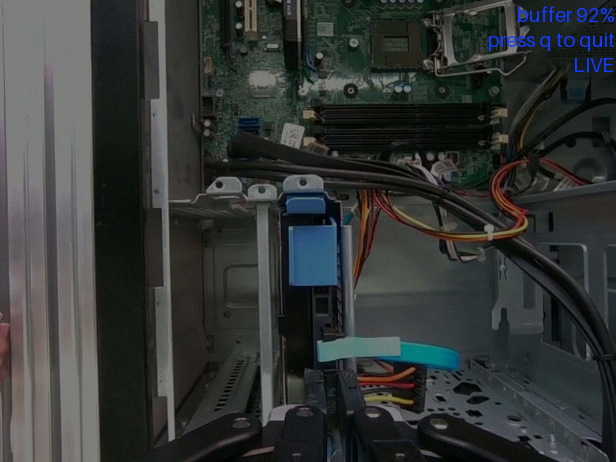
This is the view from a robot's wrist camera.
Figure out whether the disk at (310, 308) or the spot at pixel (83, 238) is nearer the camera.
The disk at (310, 308)
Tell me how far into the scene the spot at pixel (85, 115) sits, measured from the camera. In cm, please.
32.0 centimetres
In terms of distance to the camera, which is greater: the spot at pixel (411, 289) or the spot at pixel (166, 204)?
The spot at pixel (411, 289)
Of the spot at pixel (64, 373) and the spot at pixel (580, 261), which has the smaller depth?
The spot at pixel (580, 261)
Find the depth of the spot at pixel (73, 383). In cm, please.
31.8 centimetres
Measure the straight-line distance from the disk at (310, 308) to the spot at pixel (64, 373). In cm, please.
26.8 centimetres
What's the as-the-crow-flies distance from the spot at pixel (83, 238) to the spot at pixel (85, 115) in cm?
10.5 centimetres
